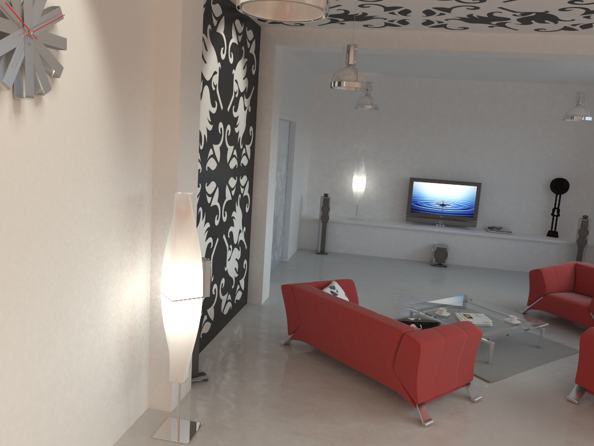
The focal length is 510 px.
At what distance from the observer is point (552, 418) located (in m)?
4.35

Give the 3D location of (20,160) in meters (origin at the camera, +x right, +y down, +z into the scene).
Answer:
(-1.32, -0.30, 2.46)

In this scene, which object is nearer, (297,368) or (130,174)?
(130,174)

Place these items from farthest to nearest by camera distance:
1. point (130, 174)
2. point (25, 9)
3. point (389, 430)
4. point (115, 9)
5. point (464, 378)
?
point (464, 378), point (389, 430), point (130, 174), point (115, 9), point (25, 9)

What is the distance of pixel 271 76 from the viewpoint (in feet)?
20.8

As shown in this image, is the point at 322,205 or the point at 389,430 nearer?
the point at 389,430

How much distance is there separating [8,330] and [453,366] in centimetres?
343

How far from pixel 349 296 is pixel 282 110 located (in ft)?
11.2

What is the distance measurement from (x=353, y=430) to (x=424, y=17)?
403cm

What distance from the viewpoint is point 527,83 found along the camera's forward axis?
9.72 m

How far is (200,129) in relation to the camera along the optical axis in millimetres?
4655

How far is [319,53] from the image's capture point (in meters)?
7.89

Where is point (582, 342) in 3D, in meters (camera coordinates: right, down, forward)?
(2.57, 1.08, 4.64)

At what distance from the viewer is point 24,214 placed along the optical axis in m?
2.52

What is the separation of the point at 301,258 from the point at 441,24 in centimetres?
513

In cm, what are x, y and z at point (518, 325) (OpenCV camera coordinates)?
(249, 115, 577)

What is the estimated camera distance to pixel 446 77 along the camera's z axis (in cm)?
971

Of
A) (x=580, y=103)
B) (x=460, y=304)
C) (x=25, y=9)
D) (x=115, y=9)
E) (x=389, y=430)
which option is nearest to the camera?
(x=25, y=9)

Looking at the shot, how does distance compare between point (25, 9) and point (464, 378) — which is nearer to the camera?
point (25, 9)

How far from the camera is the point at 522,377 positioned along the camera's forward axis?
511cm

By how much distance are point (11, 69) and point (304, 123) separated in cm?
769

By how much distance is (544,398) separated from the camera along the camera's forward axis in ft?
15.4

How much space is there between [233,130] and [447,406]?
11.4ft
